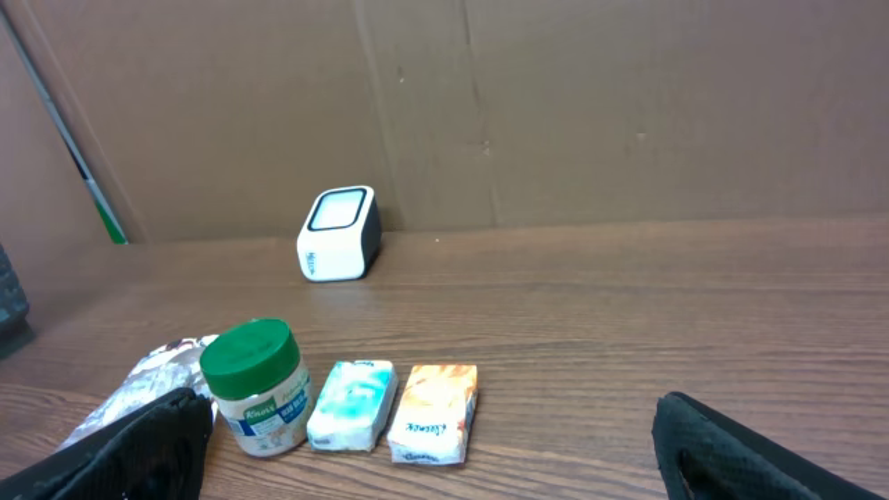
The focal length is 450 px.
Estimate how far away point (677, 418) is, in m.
0.087
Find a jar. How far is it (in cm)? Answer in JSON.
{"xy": [254, 370], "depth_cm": 30.2}
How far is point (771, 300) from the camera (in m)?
0.387
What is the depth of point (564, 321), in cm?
41.8
